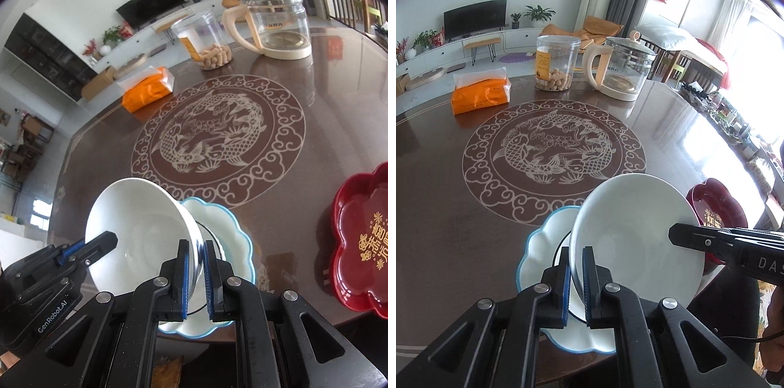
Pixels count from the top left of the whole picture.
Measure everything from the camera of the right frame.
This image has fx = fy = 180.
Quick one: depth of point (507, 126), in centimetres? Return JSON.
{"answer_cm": 33.6}

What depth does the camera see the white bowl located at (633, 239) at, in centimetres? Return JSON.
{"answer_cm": 16.3}

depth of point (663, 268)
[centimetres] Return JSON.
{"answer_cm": 15.2}

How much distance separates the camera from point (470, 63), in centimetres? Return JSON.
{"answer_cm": 157.8}

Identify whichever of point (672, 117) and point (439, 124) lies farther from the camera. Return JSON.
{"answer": "point (672, 117)"}

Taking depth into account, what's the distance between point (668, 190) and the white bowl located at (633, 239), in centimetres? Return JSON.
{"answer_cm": 5.5}

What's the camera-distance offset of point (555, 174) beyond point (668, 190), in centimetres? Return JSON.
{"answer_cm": 15.7}

